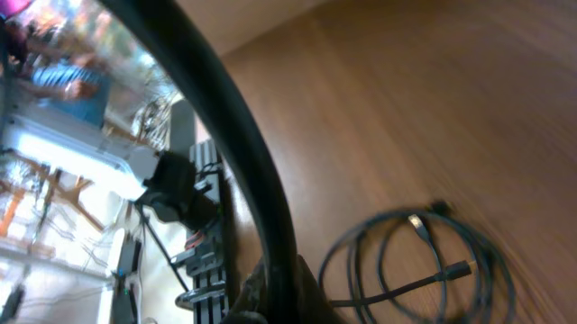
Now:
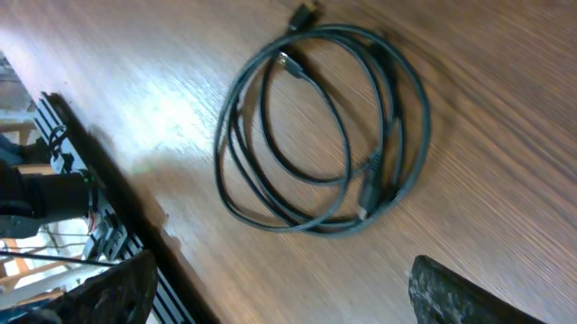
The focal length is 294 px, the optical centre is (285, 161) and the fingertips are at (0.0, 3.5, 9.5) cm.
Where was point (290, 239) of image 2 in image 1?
out of view
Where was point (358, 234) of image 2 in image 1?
out of view
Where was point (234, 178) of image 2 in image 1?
[338, 275]
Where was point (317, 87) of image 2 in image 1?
[435, 254]
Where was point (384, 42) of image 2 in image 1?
[495, 253]
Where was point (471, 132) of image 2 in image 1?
out of view
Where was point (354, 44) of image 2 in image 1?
[474, 243]
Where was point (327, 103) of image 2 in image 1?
[439, 269]
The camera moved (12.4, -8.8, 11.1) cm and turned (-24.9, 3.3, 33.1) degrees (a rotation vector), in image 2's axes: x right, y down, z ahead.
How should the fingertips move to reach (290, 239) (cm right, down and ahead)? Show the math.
In image 1: out of view, so can't triangulate
Depth ≈ 28.4 cm
Right of the camera = (x - centre x) · depth / focal length = (290 - 285) · 28.4 / 294 = 0.5 cm
Down from the camera = (y - centre y) · depth / focal length = (239 - 161) · 28.4 / 294 = 7.5 cm
From the fingertips = (right, down, depth) - fingertips = (0.5, 7.5, 28.4) - (0.0, 3.5, 9.5) = (0.5, 4.0, 18.9) cm
Would the fingertips close on that exact spot? no
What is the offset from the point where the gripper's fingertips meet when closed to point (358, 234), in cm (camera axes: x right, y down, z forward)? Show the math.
In image 1: out of view, so can't triangulate
Depth ≈ 25.0 cm
Right of the camera = (x - centre x) · depth / focal length = (358 - 285) · 25.0 / 294 = 6.2 cm
Down from the camera = (y - centre y) · depth / focal length = (234 - 161) · 25.0 / 294 = 6.2 cm
From the fingertips = (right, down, depth) - fingertips = (6.2, 6.2, 25.0) - (0.0, 3.5, 9.5) = (6.2, 2.7, 15.5) cm
Would the fingertips close on that exact spot? no
